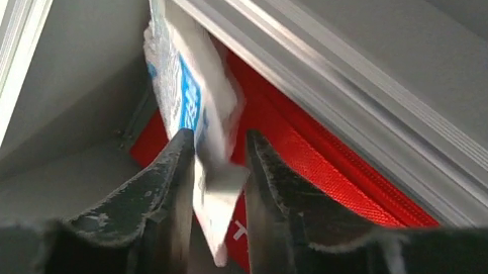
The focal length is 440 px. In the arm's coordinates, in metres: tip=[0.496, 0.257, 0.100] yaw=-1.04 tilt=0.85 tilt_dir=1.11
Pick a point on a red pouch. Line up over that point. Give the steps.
Red pouch: pixel (318, 167)
Where the gripper would land: (218, 136)
Offset right in the image ~ 0.022 m
Offset up in the image ~ -0.022 m
Image right, in the arm's axes = (cos(yaw), sin(yaw)) = (cos(-1.04), sin(-1.04)) = (0.506, -0.862)
Image up, in the arm's axes = (-sin(yaw), cos(yaw)) = (0.862, 0.506)
Move = offset right * image right + offset up * image up = 0.022 * (0.506, -0.862) + (-0.022) * (0.862, 0.506) = (-0.008, -0.030) m
New position = tip + move = (0.496, 0.257) + (-0.008, -0.030) = (0.488, 0.227) m
Distance to move = sqrt((-0.008)**2 + (-0.030)**2) = 0.031 m
Lined up already (within 0.02 m)? 0.031 >= 0.02, so no
